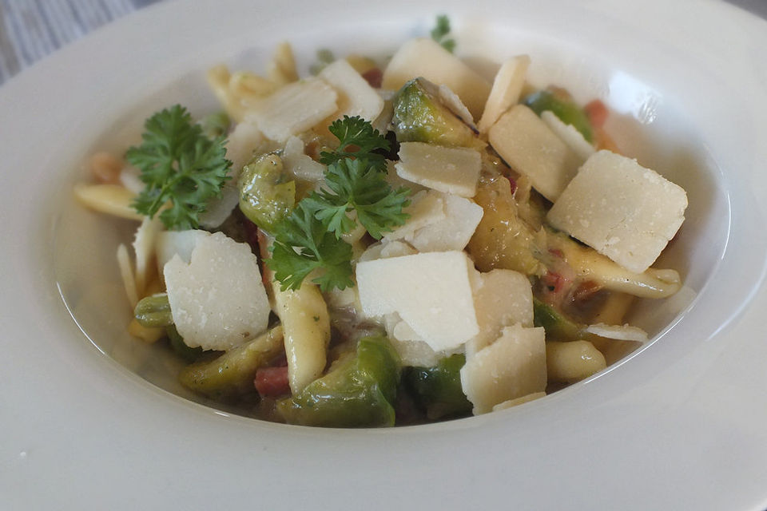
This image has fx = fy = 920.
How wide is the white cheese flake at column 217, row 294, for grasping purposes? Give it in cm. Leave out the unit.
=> 2.4
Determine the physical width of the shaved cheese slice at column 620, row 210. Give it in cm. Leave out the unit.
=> 3.1
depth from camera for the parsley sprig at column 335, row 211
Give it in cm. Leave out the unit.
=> 21.8
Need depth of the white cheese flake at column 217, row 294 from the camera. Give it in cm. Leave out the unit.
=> 23.2
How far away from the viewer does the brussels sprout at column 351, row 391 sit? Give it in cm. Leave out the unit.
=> 21.6
